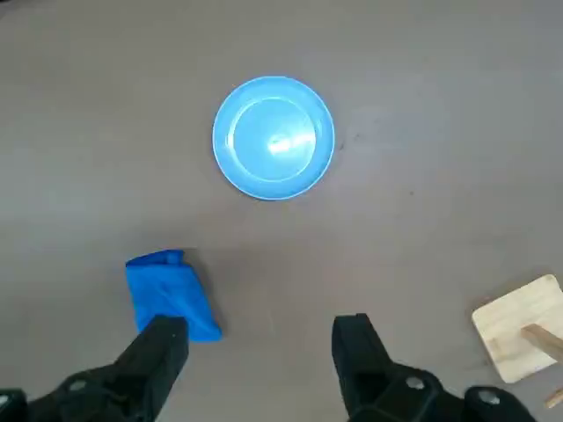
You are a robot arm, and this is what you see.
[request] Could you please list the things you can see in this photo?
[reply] There is a plate, a folded cloth, a wooden object with a flat square piece, and two black gripper fingers on a plain surface.
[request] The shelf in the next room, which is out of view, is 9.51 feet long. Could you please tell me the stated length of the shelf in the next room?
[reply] The shelf in the next room is stated to be 9.51 feet long.
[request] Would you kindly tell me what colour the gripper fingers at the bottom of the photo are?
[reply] The gripper fingers are black.
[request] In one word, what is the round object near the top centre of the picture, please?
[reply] Plate
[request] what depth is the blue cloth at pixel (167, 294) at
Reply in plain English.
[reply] Maybe 22.5 inches.
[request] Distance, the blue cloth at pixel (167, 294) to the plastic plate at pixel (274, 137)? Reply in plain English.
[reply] Approximately 12.6 inches.
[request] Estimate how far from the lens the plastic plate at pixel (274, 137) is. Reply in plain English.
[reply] Depth: 22.3 inches.
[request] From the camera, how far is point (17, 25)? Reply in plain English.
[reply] About 21.7 inches.
